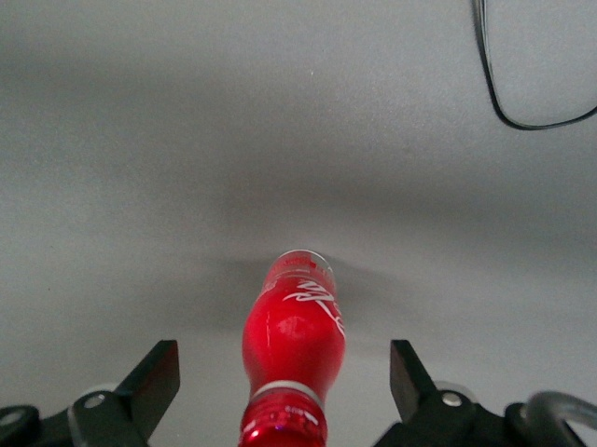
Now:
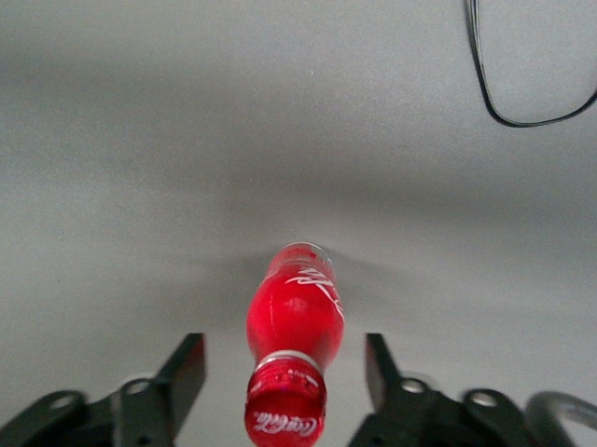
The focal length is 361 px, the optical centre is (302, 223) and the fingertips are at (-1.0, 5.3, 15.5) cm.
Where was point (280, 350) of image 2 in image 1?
[277, 380]
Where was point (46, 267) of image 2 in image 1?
[36, 275]
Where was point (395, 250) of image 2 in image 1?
[398, 257]
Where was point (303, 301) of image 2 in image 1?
[302, 321]
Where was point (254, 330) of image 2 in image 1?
[249, 351]
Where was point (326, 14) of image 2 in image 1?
[326, 11]
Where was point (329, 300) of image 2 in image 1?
[330, 318]
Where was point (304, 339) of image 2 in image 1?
[302, 366]
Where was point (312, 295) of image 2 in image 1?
[311, 314]
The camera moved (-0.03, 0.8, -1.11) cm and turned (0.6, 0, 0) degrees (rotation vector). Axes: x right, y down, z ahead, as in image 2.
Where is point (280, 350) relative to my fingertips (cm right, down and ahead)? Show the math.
Match in image 1: (277, 380)
Lens distortion: small
With the camera's turn undone = (277, 380) rotated by (-0.6, 0, 0) degrees = (277, 385)
Shift in y = 385 - 350 = 35 px
Pixels from centre = 385 - 223 = 162 px
Depth = (focal length * move down - pixels from centre * move ahead) / shift = (361 * 0.8 - 162 * (-1.11)) / 35 = (288.8 - (-179.82)) / 35 = 468.62 / 35 = 13.4 cm
Right of the camera = (x - centre x) * depth / focal length = (280 - 302) * 13.4 / 361 = -0.8 cm
Down from the camera = (y - centre y) * depth / focal length = (350 - 223) * 13.4 / 361 = 4.7 cm
From the fingertips = (right, down, depth) - fingertips = (-0.8, 4.7, 13.4) - (-1.0, 5.3, 15.5) = (0.2, -0.6, -2.1) cm
Is that point where the fingertips would close? yes
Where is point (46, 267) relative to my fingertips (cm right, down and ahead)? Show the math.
Match in image 1: (36, 275)
Lens distortion: small
With the camera's turn undone = (36, 275) rotated by (-0.6, 0, 0) degrees = (36, 279)
Shift in y = 279 - 267 = 12 px
Pixels from centre = 279 - 223 = 56 px
Depth = (focal length * move down - pixels from centre * move ahead) / shift = (361 * 0.8 - 56 * (-1.11)) / 12 = (288.8 - (-62.16)) / 12 = 350.96 / 12 = 29.2 cm
Right of the camera ≈ -21.1 cm
Down from the camera ≈ 3.6 cm
From the fingertips = (right, down, depth) - fingertips = (-21.1, 3.6, 29.2) - (-1.0, 5.3, 15.5) = (-20.1, -1.7, 13.7) cm
Is that point where the fingertips would close? no
